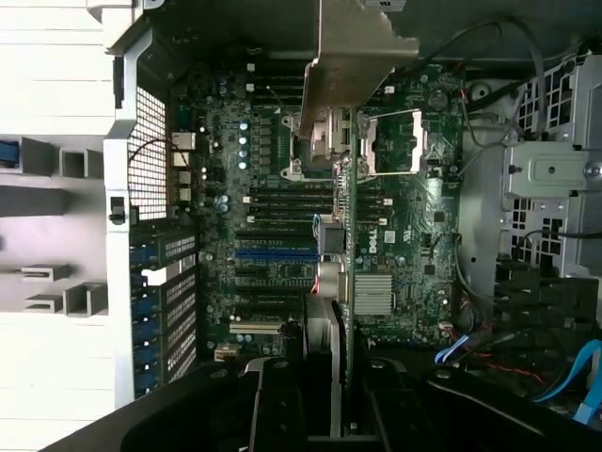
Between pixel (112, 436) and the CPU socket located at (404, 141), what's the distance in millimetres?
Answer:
382 mm
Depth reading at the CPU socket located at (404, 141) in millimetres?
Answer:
397 mm
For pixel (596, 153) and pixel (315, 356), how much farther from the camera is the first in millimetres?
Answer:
201 mm
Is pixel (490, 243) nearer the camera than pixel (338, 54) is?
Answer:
no
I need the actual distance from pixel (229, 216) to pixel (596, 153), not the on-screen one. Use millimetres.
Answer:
350 mm
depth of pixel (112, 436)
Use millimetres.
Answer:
73 mm
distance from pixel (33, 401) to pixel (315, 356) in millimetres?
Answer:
498 mm
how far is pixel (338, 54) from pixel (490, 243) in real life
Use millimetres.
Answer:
397 mm
